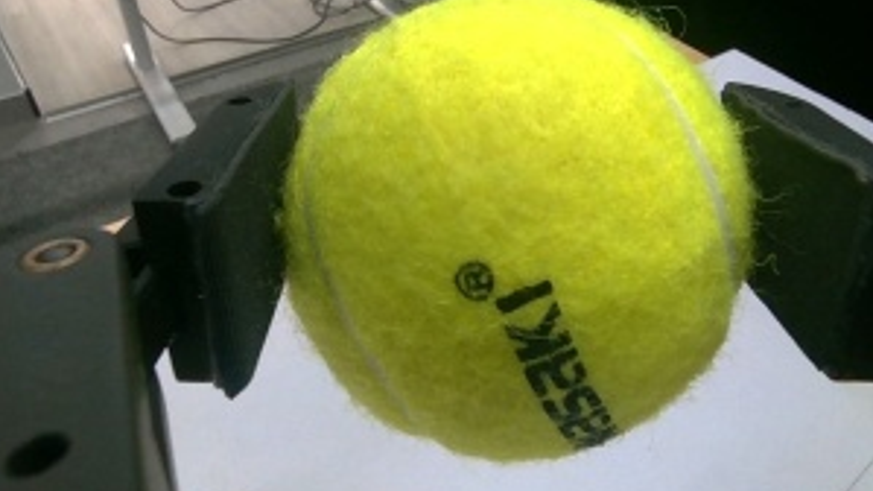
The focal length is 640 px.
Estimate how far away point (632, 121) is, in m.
0.079
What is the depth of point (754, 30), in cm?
132.2
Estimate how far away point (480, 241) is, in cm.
7.7
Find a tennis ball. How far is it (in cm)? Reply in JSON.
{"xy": [515, 203], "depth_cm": 7.7}
